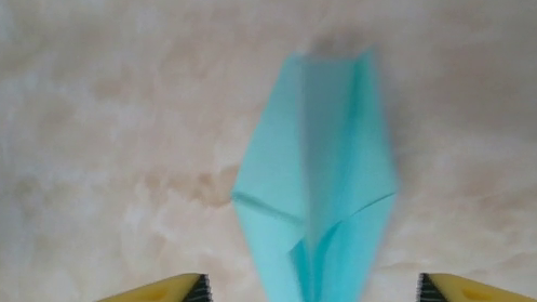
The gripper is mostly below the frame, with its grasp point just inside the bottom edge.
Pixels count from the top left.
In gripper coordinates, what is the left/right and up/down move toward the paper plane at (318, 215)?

You'd move 0.3 cm to the right and 8.2 cm down.

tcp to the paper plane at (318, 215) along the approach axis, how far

I'd say 13.8 cm.

